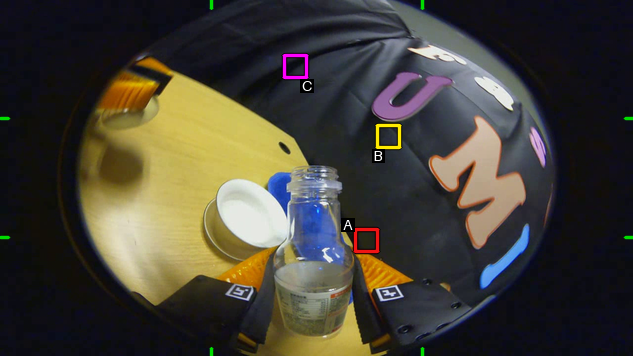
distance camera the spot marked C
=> 57.7 cm
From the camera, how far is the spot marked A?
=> 46.3 cm
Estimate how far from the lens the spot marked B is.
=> 46.6 cm
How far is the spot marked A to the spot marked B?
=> 39.7 cm
